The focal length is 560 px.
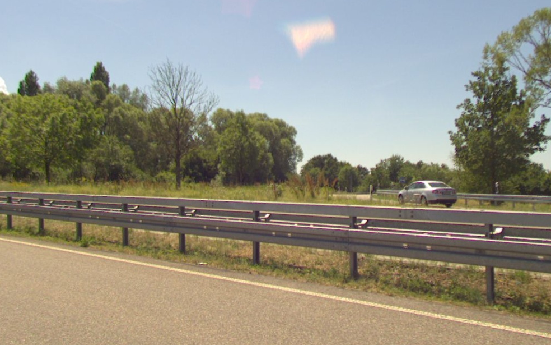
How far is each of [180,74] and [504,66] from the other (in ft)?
72.8

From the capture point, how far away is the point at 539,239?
6.10 metres

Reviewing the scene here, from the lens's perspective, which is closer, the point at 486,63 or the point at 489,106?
the point at 486,63

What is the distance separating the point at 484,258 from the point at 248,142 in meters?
56.4

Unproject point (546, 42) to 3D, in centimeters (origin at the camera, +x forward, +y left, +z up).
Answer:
(3136, -1510, 700)

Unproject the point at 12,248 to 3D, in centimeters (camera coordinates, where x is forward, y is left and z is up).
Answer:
(1100, 523, -147)

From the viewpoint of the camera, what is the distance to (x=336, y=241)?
7862 millimetres

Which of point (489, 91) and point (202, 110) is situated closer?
point (489, 91)

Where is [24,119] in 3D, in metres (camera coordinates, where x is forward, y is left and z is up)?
(51.42, 23.30, 4.71)

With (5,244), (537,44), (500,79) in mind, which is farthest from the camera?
(500,79)

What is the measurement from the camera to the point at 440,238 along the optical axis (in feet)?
22.6

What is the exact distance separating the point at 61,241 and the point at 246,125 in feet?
172

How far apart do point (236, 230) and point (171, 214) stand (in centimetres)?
180

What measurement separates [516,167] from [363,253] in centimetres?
2734

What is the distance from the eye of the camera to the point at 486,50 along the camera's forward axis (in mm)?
29078

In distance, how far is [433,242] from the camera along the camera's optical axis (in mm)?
7025

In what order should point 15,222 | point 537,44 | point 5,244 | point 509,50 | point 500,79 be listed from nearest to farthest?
1. point 5,244
2. point 15,222
3. point 509,50
4. point 537,44
5. point 500,79

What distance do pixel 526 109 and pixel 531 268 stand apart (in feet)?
88.3

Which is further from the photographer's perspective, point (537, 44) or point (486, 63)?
point (537, 44)

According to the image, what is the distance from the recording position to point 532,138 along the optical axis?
3314 centimetres

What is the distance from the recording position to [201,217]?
32.4ft

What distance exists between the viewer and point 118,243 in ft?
39.7

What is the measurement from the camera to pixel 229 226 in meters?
9.51
